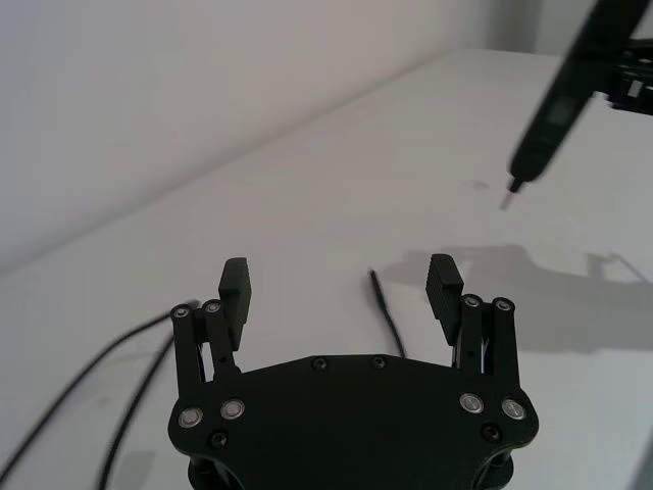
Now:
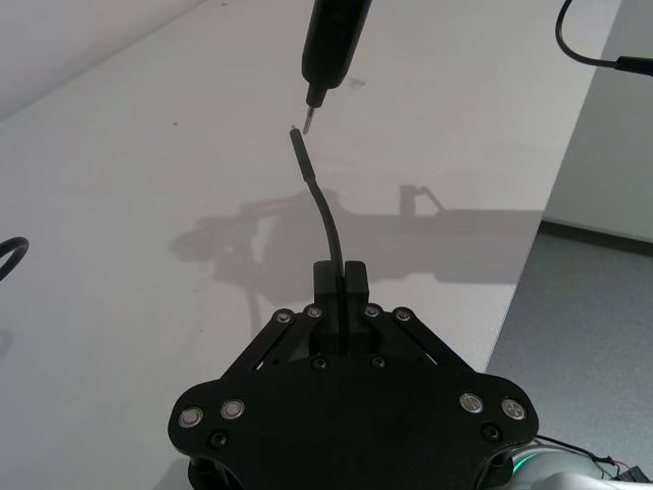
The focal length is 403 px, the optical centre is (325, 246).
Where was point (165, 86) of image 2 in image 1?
[335, 186]
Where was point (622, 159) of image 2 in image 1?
out of view
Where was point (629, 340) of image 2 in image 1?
out of view
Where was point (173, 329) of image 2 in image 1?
hidden
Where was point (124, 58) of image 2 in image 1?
[304, 162]
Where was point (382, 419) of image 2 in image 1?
on the gripper
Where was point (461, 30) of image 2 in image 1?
[637, 140]
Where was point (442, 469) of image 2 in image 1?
on the gripper
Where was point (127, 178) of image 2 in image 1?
[297, 263]
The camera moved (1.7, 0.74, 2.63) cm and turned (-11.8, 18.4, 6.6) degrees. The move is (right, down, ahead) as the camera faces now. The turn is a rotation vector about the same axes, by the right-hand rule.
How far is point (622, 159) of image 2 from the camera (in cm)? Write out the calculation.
In image 1: out of view, so can't triangulate
Estimated depth ≈ 100.6 cm
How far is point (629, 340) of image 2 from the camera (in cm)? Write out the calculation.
In image 1: out of view, so can't triangulate
Estimated depth ≈ 103.2 cm
